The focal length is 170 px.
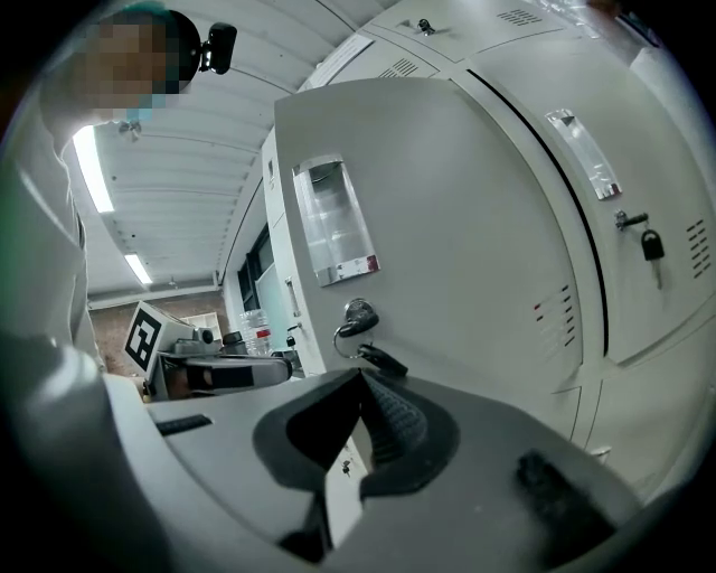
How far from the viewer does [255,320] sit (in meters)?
1.343

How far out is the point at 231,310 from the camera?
321.8 cm

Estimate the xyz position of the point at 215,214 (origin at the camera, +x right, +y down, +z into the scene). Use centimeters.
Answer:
(-225.9, -109.9, 205.8)

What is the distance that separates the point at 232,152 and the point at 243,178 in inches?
17.02

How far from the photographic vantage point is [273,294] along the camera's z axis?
239.3 cm

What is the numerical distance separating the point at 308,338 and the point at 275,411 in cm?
38.5

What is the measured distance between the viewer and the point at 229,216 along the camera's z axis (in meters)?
2.265

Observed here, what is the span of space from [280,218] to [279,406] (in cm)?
50.8

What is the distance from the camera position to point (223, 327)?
3377mm

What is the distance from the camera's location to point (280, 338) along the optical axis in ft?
7.826

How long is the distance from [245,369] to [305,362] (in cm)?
33.6

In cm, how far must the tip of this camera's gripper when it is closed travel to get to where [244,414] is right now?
7.2

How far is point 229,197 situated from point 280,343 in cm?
230.1

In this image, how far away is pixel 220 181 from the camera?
5.267ft

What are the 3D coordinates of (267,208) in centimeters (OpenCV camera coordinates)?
(-31.5, -26.0, 51.0)

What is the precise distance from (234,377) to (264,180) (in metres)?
0.678

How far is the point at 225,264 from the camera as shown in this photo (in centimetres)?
316.4

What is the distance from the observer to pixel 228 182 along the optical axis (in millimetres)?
1684

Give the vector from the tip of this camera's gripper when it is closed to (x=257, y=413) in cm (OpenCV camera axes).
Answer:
(-2.9, -0.7, -6.0)

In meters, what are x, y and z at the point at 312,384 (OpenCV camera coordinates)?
(-0.025, 0.053, 0.080)
